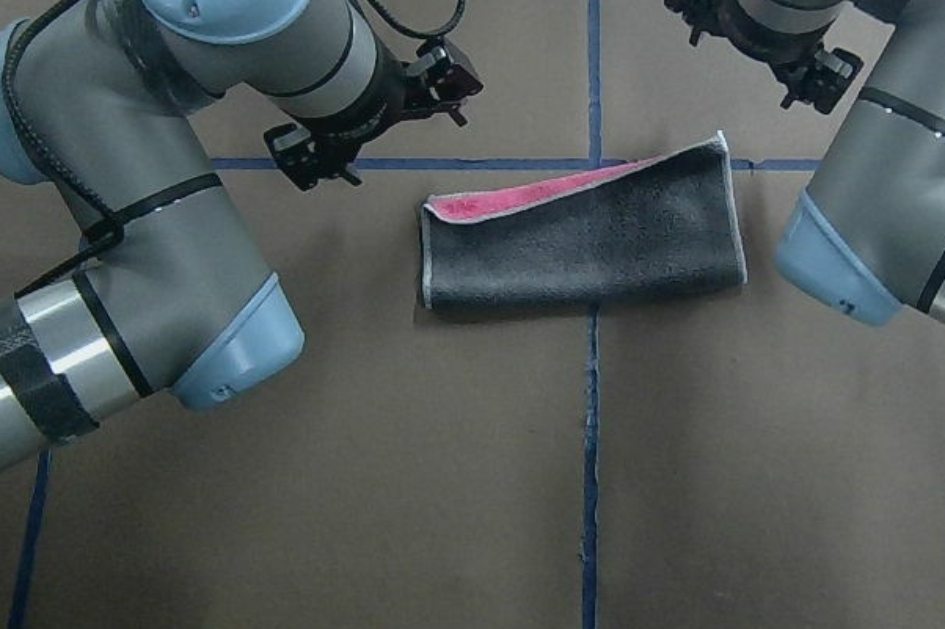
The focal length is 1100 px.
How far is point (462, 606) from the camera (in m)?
0.771
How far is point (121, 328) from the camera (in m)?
0.551
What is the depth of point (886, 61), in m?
0.572
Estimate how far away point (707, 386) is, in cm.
83.2
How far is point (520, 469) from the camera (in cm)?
80.6
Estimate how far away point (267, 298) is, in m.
0.588
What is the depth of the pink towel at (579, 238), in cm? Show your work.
Real span ≈ 10.8 cm
Edge pixels: (571, 172), (587, 304)
Apparent span = √((587 − 571)² + (304 − 172)²) = 133 px
Distance = focal length × real span ÷ apparent span = 1100 × 10.8 ÷ 133 = 89.3 cm
